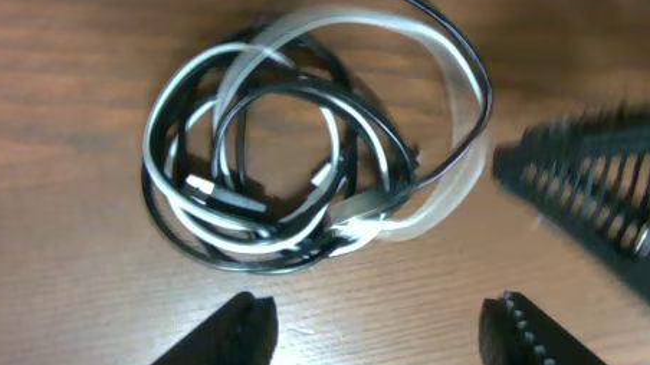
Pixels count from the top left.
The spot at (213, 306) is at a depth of 244 mm.
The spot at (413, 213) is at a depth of 262 mm.
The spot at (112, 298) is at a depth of 235 mm.
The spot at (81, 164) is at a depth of 230 mm.
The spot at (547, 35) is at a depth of 274 mm.
